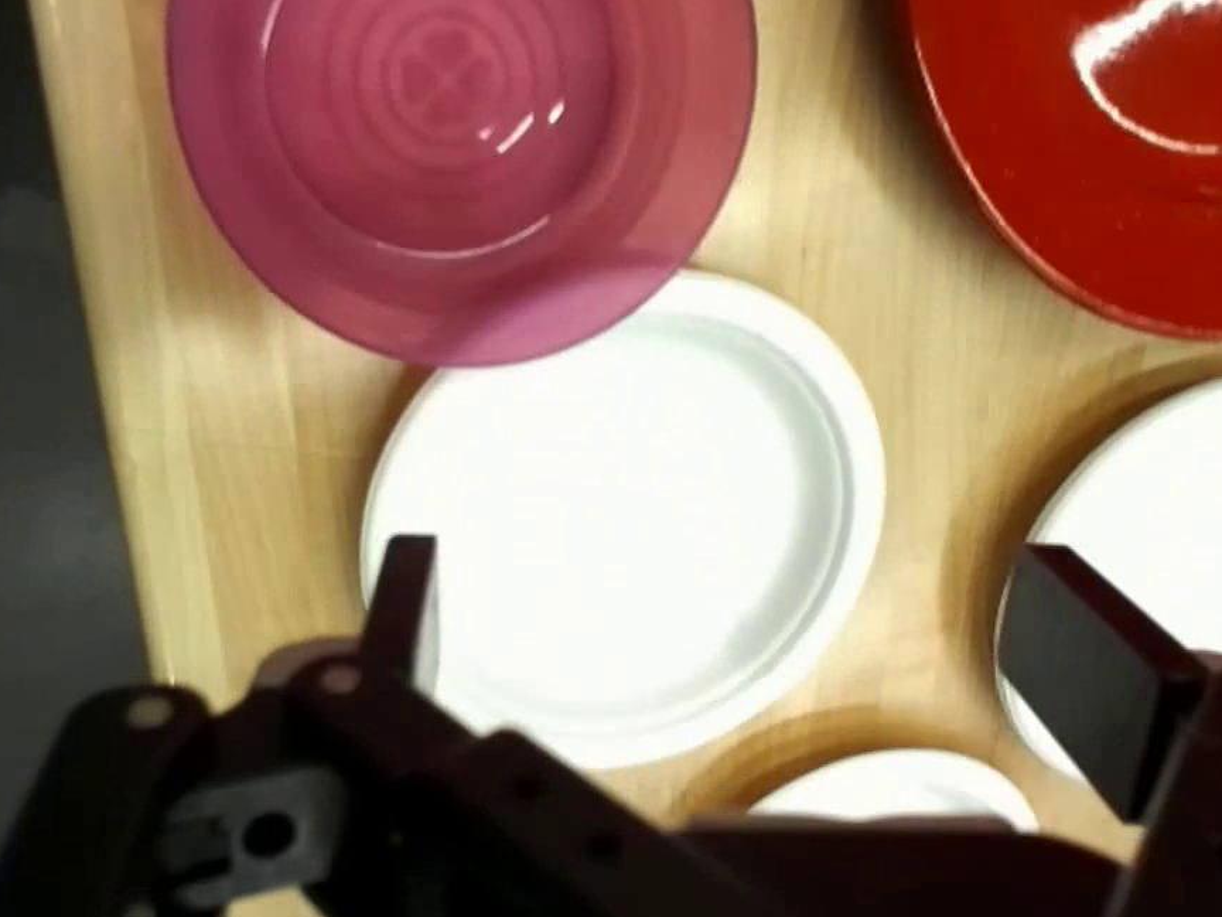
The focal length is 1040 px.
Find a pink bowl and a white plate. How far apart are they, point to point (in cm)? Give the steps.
Pink bowl: pixel (464, 153), depth ≈ 25.2 cm
White plate: pixel (620, 520), depth ≈ 29.9 cm
Difference in the image plane ≈ 10.1 cm
Depth difference = 29.9 - 25.2 = 4.7 cm
Distance = √(difference in the image plane² + depth difference²) = √(10.1² + 4.7²) = 11.1 cm
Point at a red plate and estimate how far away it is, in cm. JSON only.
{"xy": [1188, 193], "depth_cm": 29.6}
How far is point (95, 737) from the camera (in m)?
0.101
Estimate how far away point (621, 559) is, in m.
0.304
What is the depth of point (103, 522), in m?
1.267
